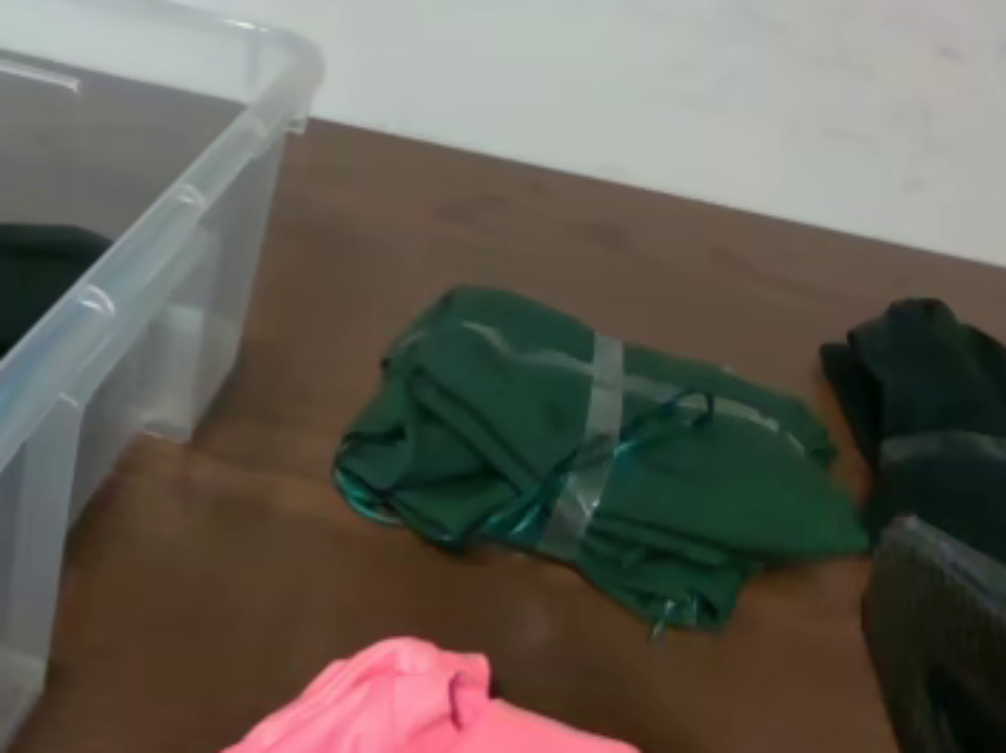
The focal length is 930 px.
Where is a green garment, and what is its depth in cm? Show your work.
Location: (464, 453)
Edges: (383, 386), (845, 553)
Span in the image = √((845 - 383)² + (553 - 386)²) = 491 px
Actual span ≈ 16.6 cm
Depth = focal length · actual span / span in the image = 930 · 16.6 / 491 = 31.4 cm
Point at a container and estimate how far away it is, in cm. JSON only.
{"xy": [80, 103], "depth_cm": 36.3}
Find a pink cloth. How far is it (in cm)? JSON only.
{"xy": [396, 708], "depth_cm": 23.2}
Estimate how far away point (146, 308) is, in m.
0.214
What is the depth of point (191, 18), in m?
0.342
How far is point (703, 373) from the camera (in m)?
0.374
